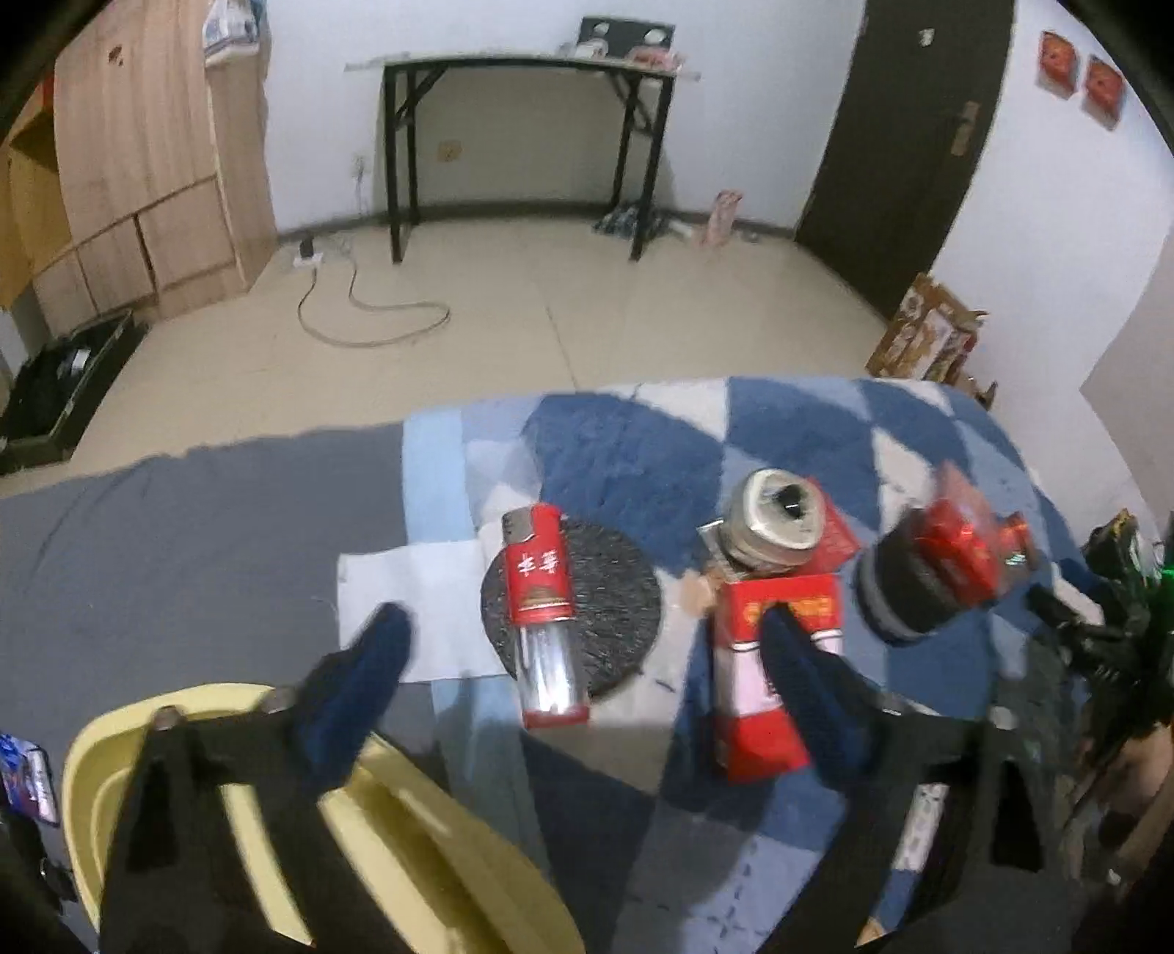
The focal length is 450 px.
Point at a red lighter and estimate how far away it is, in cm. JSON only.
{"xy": [552, 684], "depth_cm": 13.7}
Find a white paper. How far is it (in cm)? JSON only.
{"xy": [434, 581], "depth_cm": 19.7}
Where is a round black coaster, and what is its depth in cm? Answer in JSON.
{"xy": [617, 591], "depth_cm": 16.6}
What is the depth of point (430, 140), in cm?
123.7
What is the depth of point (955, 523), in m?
0.17
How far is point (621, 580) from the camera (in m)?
0.17
